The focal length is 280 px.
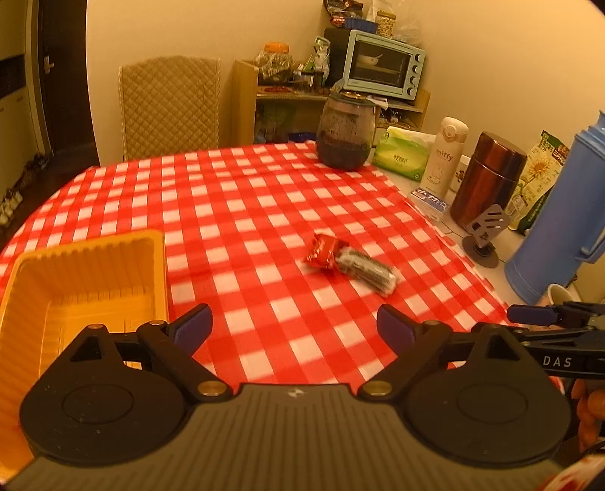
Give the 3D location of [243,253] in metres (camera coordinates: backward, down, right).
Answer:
(-0.378, 0.020, -0.069)

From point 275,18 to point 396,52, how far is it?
1.983ft

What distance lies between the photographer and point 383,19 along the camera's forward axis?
979 mm

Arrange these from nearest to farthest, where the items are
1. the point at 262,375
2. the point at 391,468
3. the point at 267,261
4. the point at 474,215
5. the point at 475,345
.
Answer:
1. the point at 391,468
2. the point at 475,345
3. the point at 262,375
4. the point at 267,261
5. the point at 474,215

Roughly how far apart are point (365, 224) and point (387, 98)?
1.085 m

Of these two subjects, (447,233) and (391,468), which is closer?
(391,468)

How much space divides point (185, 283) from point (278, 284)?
0.382ft

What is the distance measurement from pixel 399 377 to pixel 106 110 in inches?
59.02

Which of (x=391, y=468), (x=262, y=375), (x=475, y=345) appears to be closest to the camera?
(x=391, y=468)

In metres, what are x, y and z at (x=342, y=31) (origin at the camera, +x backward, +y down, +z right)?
(-1.010, -0.937, 0.214)

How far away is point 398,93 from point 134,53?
1288mm

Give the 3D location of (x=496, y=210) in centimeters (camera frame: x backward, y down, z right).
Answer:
(-41.2, -5.0, 36.5)

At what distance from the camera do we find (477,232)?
42.5 cm

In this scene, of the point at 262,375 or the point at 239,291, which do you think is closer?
the point at 262,375

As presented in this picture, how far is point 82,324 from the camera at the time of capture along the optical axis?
250mm

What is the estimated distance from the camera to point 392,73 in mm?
1158

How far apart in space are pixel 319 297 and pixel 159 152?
1.039 metres

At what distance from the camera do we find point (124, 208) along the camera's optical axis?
42.0 cm

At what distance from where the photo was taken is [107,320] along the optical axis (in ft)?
0.866

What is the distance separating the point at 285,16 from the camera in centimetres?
106.2

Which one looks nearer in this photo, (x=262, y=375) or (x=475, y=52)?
(x=262, y=375)

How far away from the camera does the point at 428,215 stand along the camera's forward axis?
1.670 ft

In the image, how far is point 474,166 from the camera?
455mm
